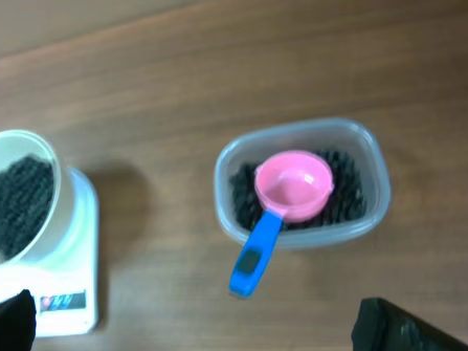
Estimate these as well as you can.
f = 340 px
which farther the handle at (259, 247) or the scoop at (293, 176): The scoop
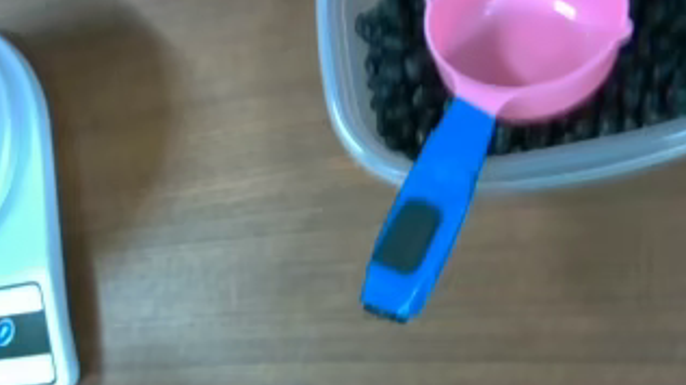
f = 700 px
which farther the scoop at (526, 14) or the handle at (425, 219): The scoop
